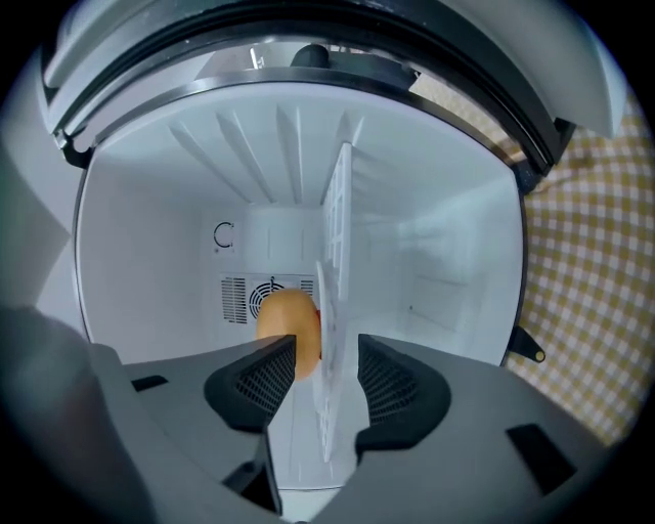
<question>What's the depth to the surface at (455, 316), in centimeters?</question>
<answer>about 16.4 centimeters</answer>
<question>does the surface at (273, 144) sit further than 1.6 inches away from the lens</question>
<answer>yep</answer>
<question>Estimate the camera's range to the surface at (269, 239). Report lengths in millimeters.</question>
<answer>about 263 millimeters</answer>
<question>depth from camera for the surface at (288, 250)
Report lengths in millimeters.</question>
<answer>about 268 millimeters</answer>
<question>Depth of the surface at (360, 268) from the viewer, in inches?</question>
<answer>about 11.0 inches</answer>
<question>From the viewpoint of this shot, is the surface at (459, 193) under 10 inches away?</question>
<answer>yep</answer>
